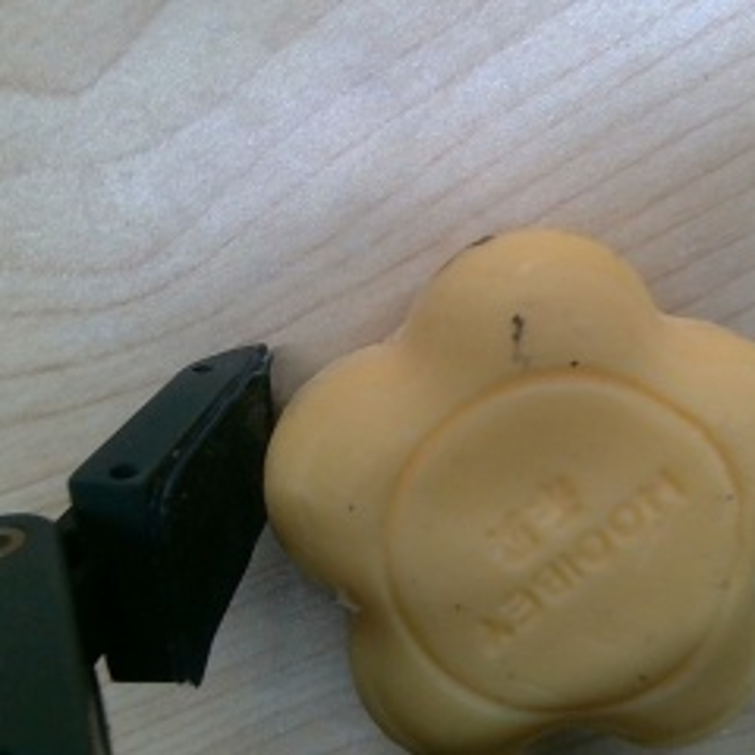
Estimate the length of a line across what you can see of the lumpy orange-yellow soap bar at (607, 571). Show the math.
Actual span ≈ 5.3 cm
Opposite edges: (400, 329), (729, 714)
Span in pixels = sqrt((729 - 400)^2 + (714 - 329)^2) = 506 px
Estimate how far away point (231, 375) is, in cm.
8.1
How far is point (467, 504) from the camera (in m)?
0.066
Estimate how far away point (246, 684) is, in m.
0.112
